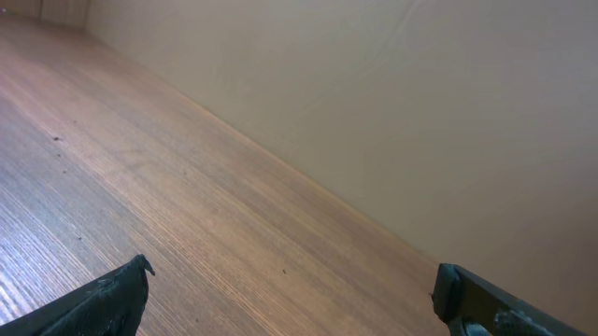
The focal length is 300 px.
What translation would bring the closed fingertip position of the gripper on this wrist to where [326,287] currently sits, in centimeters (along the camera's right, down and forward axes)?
(4.0, 12.1, 29.6)

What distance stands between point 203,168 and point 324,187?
0.272 metres

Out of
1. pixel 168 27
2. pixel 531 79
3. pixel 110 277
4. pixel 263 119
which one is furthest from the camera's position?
pixel 168 27

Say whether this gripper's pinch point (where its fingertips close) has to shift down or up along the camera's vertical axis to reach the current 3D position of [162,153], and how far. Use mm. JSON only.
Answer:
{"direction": "up", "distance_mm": 57}

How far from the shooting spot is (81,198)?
339 millimetres

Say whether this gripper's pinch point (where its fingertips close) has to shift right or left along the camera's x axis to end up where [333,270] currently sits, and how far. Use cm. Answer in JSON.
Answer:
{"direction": "right", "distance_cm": 5.3}

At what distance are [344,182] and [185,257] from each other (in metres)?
0.392

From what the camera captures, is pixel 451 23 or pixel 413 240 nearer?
pixel 451 23

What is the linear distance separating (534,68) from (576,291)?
1.248 feet

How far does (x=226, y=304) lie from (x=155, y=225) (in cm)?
12.8

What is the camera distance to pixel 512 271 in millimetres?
542

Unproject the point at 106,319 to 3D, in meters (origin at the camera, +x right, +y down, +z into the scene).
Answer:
(-0.048, 0.039, 0.076)

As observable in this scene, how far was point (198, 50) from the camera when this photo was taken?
0.742m

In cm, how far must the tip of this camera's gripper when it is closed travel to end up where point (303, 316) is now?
27.2

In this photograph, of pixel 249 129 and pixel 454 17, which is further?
pixel 249 129

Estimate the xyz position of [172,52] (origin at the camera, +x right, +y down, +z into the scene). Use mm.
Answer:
(-317, -295, 775)

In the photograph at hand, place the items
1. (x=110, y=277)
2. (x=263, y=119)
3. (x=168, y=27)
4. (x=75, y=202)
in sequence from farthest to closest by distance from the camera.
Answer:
(x=168, y=27), (x=263, y=119), (x=75, y=202), (x=110, y=277)

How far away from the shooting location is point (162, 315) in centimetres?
26.5

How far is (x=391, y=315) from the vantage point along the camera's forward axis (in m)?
0.400

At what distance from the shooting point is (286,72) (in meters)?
0.657

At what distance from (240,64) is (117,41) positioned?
422 mm

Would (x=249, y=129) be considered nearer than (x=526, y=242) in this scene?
No

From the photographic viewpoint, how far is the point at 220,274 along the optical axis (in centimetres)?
33.3

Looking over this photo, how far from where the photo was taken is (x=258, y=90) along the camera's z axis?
69.3 centimetres

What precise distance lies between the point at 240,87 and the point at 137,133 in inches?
10.87

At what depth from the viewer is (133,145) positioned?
47.7cm

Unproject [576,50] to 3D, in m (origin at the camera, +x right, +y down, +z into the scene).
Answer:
(0.428, -0.177, 0.458)
